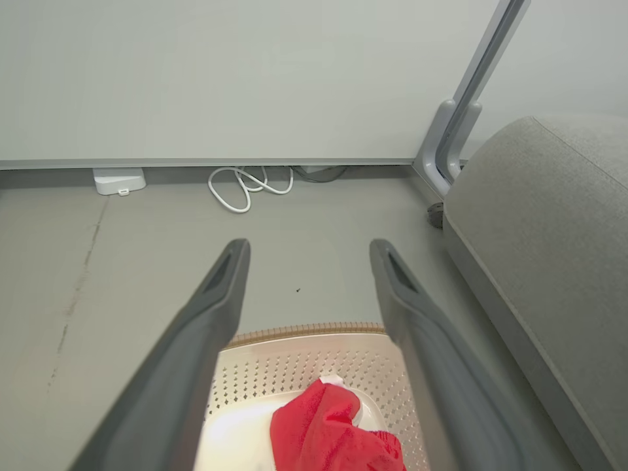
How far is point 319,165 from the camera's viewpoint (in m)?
0.76

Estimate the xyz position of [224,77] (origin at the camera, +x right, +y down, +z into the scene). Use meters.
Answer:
(-0.158, -0.278, 0.555)

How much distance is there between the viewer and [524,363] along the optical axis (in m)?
0.47

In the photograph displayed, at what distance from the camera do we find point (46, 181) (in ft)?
2.14

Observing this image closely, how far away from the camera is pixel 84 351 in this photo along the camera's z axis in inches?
17.63

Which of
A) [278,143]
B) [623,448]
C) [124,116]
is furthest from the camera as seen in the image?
[278,143]

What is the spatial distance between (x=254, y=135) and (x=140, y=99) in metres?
0.21

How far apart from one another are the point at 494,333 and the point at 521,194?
0.27 m

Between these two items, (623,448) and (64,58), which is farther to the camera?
(64,58)

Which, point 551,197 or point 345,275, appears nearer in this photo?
point 551,197

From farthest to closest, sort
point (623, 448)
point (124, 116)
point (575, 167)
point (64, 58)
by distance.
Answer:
point (124, 116) → point (64, 58) → point (575, 167) → point (623, 448)

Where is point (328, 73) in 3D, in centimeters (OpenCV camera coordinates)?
(2.8, -30.8, 59.6)

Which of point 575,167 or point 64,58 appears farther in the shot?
point 64,58

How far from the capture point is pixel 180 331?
0.07m

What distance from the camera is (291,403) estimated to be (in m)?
0.40

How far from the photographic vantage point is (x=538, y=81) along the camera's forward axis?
2.365ft

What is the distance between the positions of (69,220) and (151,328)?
292 millimetres

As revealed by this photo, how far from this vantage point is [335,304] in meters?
0.57

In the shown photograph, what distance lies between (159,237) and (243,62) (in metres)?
0.35

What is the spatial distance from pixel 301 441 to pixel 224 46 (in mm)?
581

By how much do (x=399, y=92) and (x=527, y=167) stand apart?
325mm

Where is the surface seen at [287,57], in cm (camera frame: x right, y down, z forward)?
(-4.7, -31.6, 55.7)

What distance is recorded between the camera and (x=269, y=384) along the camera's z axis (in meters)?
0.41
